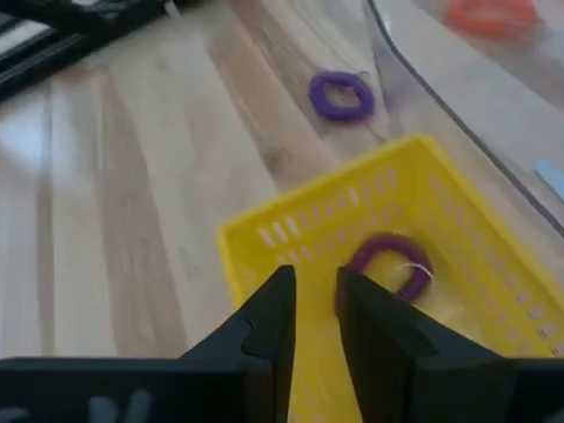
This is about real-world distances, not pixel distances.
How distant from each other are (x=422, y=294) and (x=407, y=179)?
59 millimetres

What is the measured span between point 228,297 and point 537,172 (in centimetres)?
19.2

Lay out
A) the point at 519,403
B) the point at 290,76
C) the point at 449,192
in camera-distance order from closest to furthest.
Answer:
the point at 519,403 < the point at 449,192 < the point at 290,76

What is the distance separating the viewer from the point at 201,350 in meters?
0.061

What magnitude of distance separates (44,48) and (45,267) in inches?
11.82

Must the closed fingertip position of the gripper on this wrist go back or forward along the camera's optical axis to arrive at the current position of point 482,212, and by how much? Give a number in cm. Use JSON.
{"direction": "forward", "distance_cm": 4.1}

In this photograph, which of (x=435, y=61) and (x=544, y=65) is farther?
(x=435, y=61)

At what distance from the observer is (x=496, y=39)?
27.5 cm

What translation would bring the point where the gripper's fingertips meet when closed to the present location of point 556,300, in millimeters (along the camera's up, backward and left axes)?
(-10, -17, -82)

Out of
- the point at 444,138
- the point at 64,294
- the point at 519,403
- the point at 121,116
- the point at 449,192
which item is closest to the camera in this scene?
the point at 519,403

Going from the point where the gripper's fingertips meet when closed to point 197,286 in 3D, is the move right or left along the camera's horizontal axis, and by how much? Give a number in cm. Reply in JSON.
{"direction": "left", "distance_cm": 6.3}

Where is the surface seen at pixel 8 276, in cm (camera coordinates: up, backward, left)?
(-5.1, -29.3, 21.3)

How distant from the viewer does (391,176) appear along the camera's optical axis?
19.2 centimetres

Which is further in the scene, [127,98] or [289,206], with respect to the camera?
[127,98]

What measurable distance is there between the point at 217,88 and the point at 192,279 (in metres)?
0.181

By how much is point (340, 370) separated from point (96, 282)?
0.178m

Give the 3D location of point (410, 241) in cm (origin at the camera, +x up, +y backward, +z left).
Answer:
(-1.6, -20.8, -7.0)

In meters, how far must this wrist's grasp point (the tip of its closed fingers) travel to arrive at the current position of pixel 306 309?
0.105

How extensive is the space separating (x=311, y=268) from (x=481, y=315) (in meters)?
0.088

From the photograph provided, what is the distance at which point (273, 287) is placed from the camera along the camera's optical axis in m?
0.089

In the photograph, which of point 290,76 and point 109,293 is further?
point 290,76

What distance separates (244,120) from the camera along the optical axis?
308 mm

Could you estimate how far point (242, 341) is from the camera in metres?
0.064

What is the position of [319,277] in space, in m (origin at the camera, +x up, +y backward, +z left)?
(-0.037, -0.215, -0.021)

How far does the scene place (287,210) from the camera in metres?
0.190

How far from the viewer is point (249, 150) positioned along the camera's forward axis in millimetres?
288

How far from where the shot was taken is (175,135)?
32.3 cm
